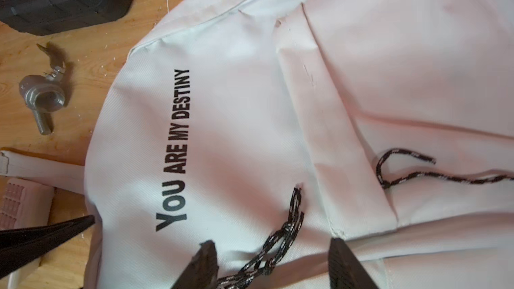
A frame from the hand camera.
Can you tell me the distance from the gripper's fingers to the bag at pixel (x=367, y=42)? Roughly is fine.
0.18 metres
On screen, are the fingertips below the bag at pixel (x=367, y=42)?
yes
